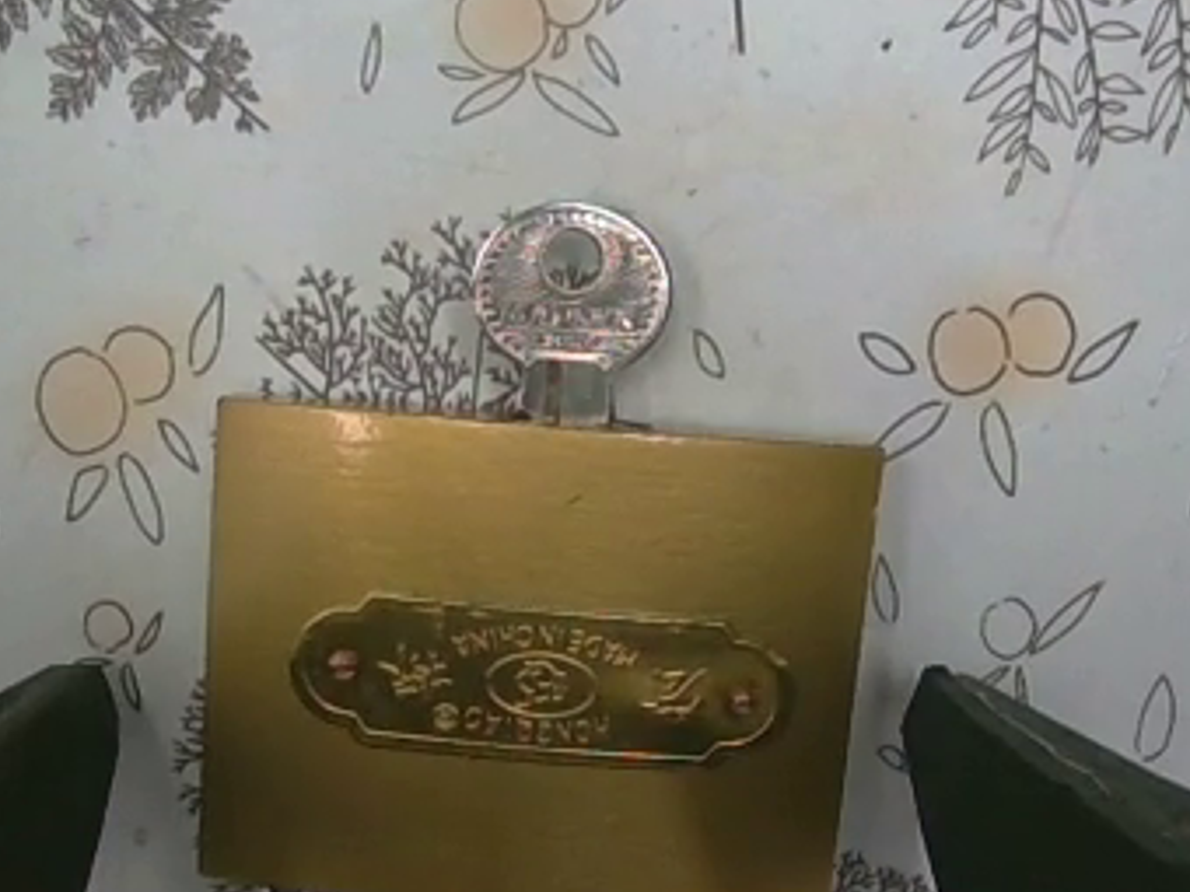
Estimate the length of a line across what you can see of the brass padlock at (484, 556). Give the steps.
Actual span ≈ 6.5 cm
Opposite edges: (211, 544), (865, 574)
Span in the image = √((865 - 211)² + (574 - 544)²) = 655 px
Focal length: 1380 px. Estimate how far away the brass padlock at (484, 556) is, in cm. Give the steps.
Depth = focal length × actual span / span in the image = 1380 × 6.5 / 655 = 13.7 cm
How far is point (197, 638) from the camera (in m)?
0.15
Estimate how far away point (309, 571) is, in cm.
13.5
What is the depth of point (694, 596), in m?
0.14
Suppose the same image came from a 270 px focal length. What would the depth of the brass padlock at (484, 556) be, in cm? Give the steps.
Depth = focal length × actual span / span in the image = 270 × 6.5 / 655 = 2.7 cm
